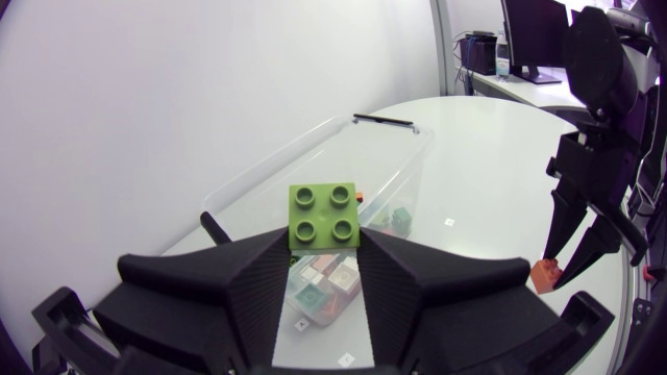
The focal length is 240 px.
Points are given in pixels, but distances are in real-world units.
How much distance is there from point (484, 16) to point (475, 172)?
72.46 inches

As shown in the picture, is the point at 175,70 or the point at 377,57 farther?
the point at 377,57

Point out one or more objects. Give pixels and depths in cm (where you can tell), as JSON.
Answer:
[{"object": "clear container", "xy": [388, 166]}, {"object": "orange brick", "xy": [545, 273]}, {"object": "green brick", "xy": [324, 217], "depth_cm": 10.2}]

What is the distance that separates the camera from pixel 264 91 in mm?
577

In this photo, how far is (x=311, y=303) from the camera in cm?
22.1

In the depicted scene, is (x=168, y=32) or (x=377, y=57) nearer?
(x=168, y=32)

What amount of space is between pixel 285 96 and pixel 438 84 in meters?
1.137

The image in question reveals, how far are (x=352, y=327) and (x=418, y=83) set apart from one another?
118.5cm

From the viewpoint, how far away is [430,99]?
2.838 ft

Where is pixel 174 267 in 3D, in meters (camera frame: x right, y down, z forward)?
(-0.035, 0.023, 0.044)

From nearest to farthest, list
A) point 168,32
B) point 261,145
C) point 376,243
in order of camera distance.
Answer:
point 376,243
point 168,32
point 261,145

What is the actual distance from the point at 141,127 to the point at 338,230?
0.494 m

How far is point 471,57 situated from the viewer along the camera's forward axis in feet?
3.474

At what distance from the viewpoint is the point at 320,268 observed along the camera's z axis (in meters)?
0.173

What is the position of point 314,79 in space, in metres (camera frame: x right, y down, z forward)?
(-0.029, -0.273, 0.680)

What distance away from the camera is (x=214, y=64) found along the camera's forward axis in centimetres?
46.2

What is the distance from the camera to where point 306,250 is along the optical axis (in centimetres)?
9.6

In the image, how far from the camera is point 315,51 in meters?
0.650
